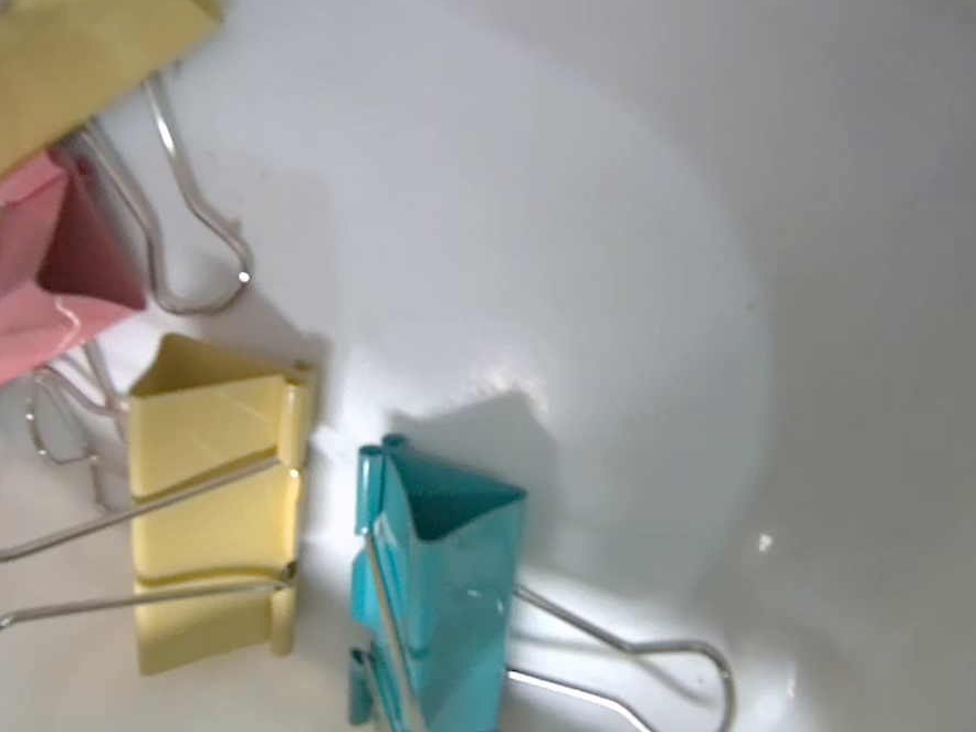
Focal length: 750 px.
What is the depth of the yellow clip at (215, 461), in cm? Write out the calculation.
True size ≈ 5.2 cm
Edges: (198, 659), (225, 350)
Size in the image = √((225 - 198)² + (659 - 350)²) = 310 px
Depth = focal length · true size / size in the image = 750 · 5.2 / 310 = 12.6 cm
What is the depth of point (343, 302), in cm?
11.8
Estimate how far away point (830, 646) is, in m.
0.11
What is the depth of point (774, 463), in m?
0.10
